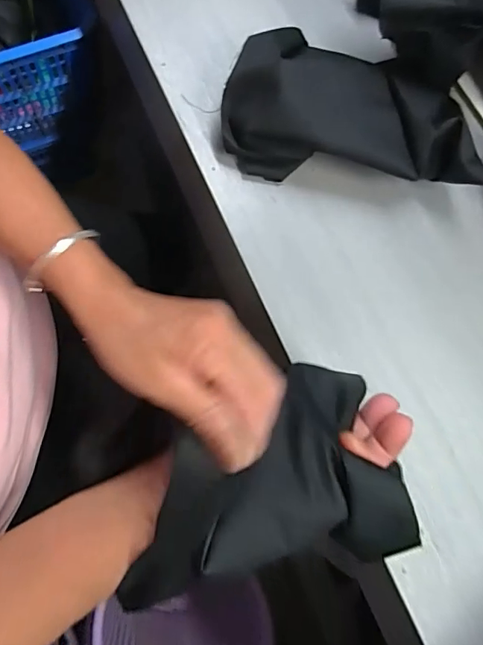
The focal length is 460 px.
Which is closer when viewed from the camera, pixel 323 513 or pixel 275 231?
pixel 323 513

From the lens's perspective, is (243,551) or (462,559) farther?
(462,559)

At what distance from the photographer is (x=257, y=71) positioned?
1.280 ft

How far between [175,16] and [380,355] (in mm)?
407

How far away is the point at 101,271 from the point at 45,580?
204mm

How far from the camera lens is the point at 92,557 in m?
0.345

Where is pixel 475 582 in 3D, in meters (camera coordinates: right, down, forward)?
(0.166, 0.177, 0.485)

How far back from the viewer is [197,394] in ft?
0.934

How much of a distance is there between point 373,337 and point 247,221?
153mm

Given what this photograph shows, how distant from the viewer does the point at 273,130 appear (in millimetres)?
405

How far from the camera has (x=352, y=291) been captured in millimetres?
485

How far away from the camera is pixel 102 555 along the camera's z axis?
34.2 centimetres

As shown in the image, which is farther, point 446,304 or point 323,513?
point 446,304

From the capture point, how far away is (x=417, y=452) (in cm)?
48.6

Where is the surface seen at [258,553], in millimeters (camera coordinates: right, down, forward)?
(1, 115, 316)

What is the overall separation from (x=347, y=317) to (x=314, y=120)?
0.186m

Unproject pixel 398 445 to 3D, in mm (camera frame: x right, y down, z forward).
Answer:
(93, 65, 367)

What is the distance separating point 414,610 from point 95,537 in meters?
0.263

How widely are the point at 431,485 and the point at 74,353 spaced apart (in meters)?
0.350

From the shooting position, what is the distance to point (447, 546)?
18.95 inches

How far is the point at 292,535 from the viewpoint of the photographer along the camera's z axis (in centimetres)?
31.9
